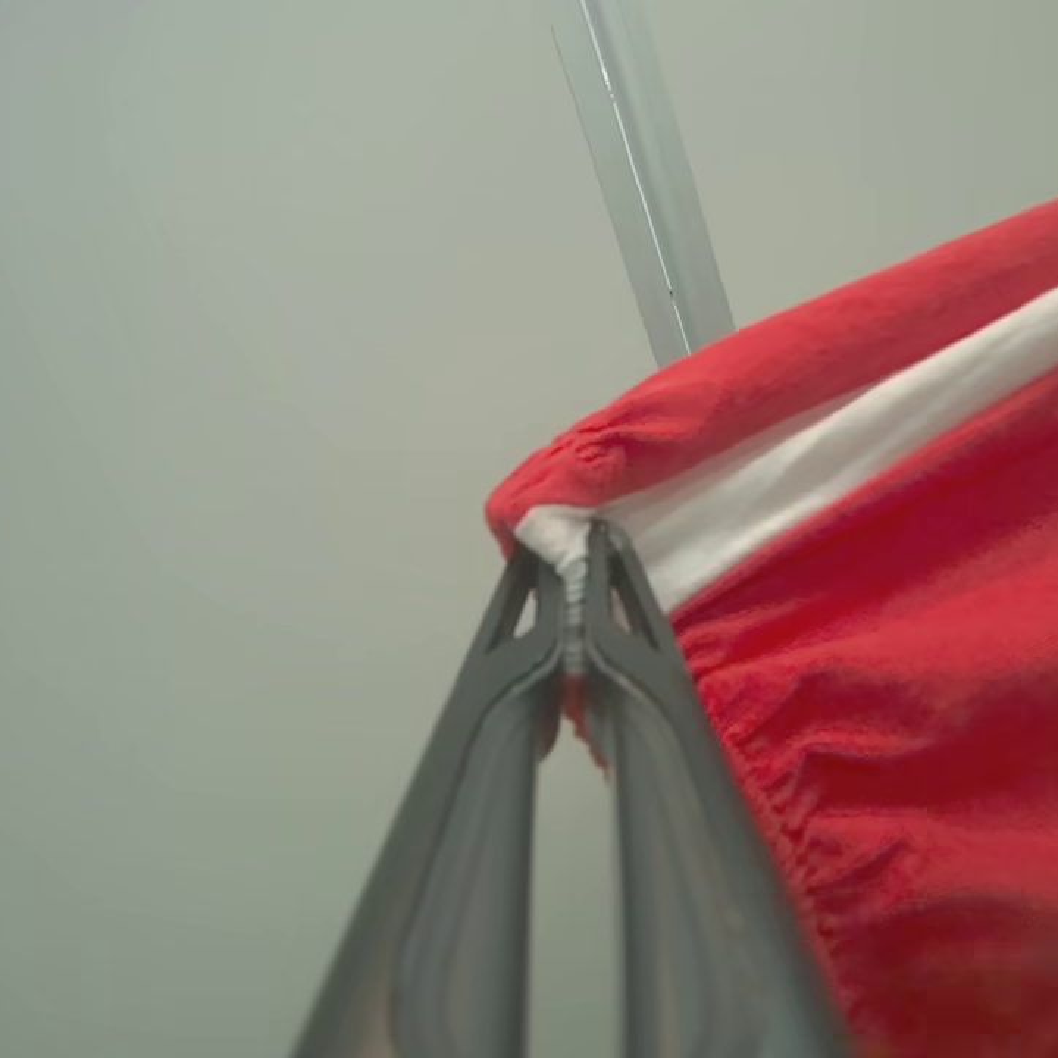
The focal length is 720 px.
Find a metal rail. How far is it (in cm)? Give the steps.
Pixel: (648, 190)
Edges: (600, 185), (687, 160)
Span in the image = sqrt((687 - 600)^2 + (185 - 160)^2) = 91 px
Real span ≈ 7.0 cm
Depth = focal length * real span / span in the image = 720 * 7.0 / 91 = 55.4 cm
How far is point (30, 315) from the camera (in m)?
0.418
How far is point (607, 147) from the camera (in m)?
0.518
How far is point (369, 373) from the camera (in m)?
0.483
